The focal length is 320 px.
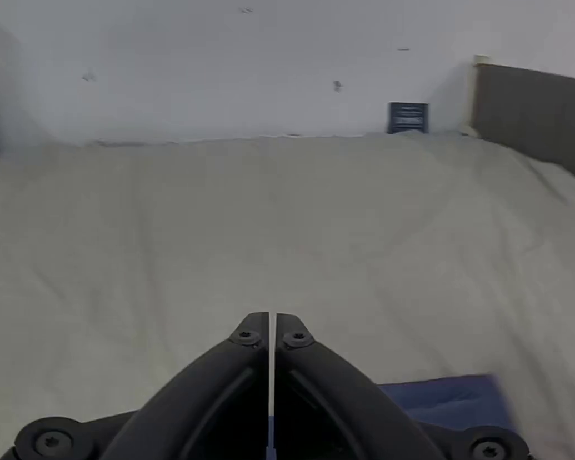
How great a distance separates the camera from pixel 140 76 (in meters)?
1.008

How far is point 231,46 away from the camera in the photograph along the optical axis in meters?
0.990

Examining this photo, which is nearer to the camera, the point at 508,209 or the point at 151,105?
the point at 508,209

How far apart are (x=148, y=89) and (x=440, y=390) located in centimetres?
123.1

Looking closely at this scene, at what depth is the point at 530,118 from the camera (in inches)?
30.39

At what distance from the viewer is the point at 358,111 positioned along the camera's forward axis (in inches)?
45.52

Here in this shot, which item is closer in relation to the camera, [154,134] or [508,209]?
[508,209]

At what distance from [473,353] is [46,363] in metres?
0.483

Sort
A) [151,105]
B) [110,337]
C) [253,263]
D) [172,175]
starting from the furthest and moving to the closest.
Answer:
[151,105] → [172,175] → [253,263] → [110,337]

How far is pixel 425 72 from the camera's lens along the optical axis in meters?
1.088

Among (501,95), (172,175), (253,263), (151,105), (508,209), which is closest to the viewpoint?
(253,263)

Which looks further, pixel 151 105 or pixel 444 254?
pixel 151 105

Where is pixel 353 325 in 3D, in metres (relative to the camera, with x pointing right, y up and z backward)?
(0.078, -0.115, -0.365)

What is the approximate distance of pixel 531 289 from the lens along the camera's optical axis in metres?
0.380

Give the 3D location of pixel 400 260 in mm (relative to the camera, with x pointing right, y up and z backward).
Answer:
(170, -50, -462)

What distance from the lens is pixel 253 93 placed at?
1085 mm

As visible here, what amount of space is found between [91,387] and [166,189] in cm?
48.5

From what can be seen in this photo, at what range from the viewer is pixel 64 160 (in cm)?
84.9

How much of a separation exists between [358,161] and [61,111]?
1.192m

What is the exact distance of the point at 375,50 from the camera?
1.034 metres

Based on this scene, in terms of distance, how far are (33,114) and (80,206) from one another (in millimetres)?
904

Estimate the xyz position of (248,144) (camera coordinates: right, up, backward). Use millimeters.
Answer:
(-126, 275, -987)

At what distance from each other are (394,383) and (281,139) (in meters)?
0.884
